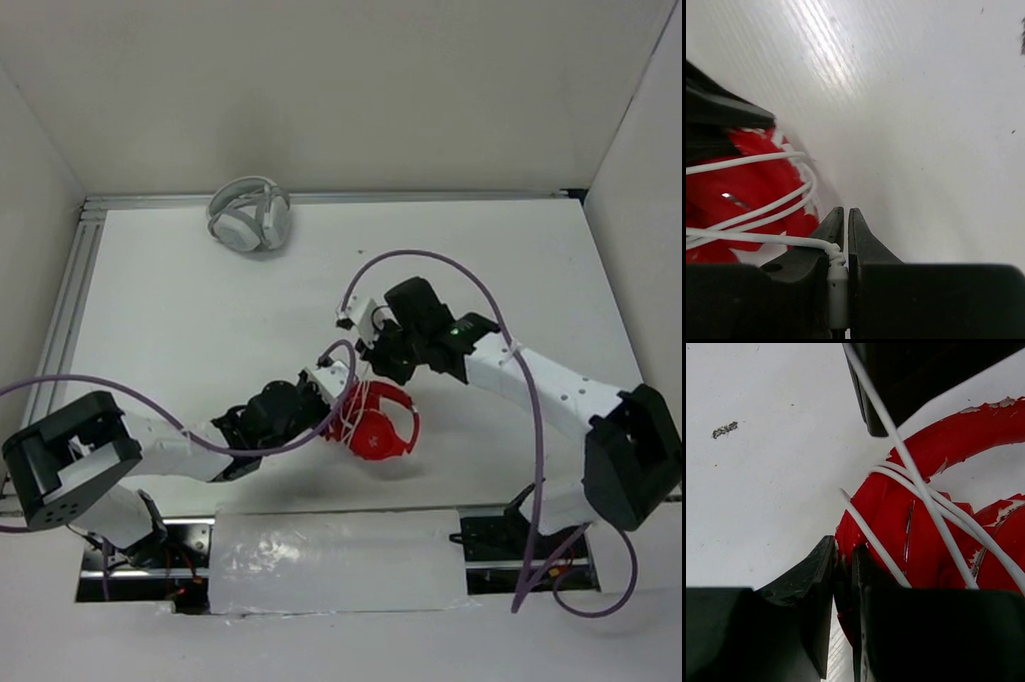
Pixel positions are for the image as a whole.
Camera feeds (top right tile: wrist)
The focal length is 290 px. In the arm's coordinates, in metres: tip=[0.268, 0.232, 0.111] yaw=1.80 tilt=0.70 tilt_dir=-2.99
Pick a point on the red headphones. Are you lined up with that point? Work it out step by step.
Red headphones: at (703, 193)
Spot straight below the gripper: (844, 180)
Error right in the image ≈ -0.068 m
Error up in the image ≈ 0.013 m (as if seen from straight overhead; perspective puts the point's pixel below the landing spot)
Image right, in the arm's axes = (cos(yaw), sin(yaw)) = (cos(1.80), sin(1.80)) = (-0.227, 0.974)
Image up, in the arm's axes = (-sin(yaw), cos(yaw)) = (-0.974, -0.227)
Move = error right × image right + error up × image up = -0.068 × (-0.227, 0.974) + 0.013 × (-0.974, -0.227) = (0.003, -0.069) m
Goal = tip + move = (0.268, 0.232) + (0.003, -0.069) = (0.271, 0.163) m
Distance to move = √(0.003² + (-0.069)²) = 0.069 m
Lined up (within 0.02 m)? 0.069 ≥ 0.02, so no
